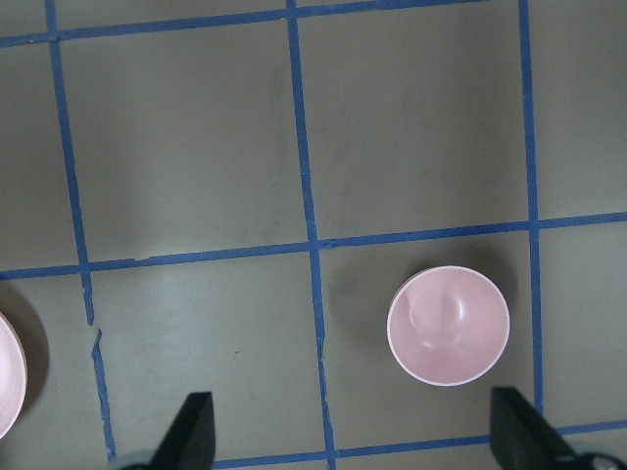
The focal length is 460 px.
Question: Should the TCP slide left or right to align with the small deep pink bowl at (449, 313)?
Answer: right

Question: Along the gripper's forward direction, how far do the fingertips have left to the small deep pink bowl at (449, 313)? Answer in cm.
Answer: 32.6

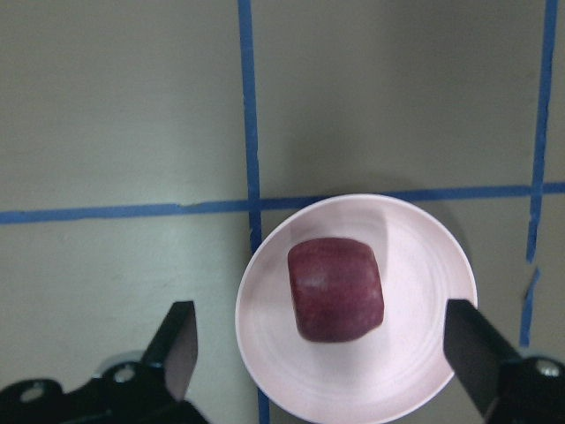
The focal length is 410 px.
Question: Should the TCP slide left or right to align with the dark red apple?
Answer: right

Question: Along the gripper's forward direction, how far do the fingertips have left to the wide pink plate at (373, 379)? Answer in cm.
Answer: 18.2

